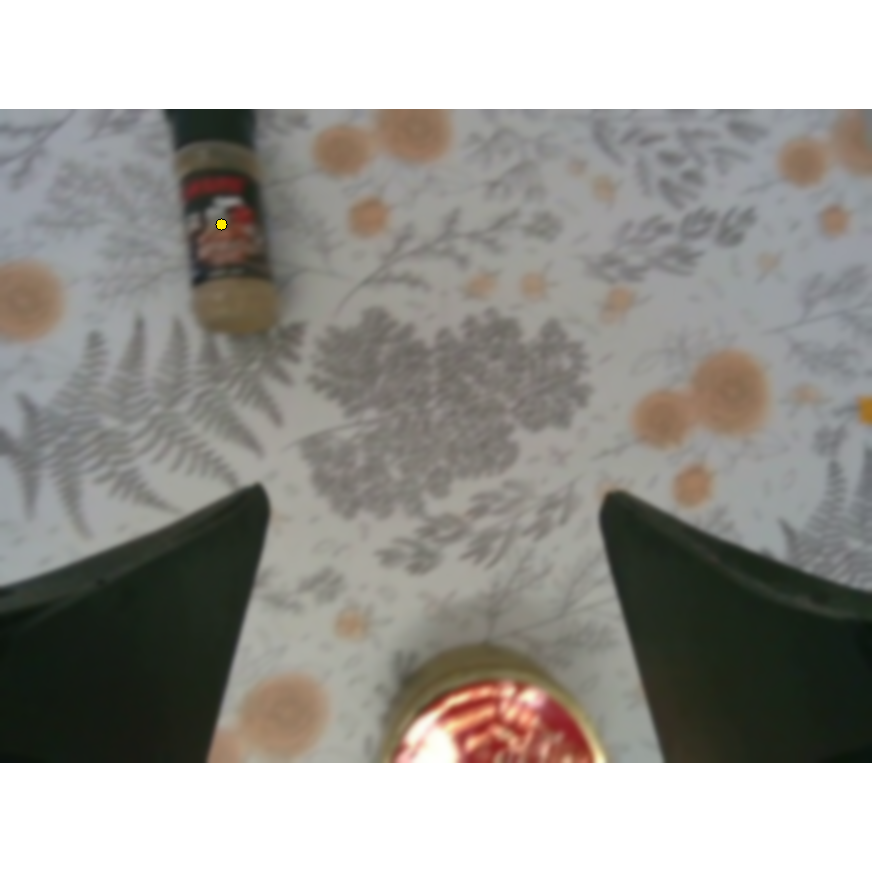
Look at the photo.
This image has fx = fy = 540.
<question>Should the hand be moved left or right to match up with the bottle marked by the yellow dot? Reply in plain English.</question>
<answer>The bottle marked by the yellow dot lies to the gripper's left.</answer>
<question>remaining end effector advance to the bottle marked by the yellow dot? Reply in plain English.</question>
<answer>Depth-wise, along the approach, the bottle marked by the yellow dot lies in front of the fingers by 13.7 centimetres.</answer>
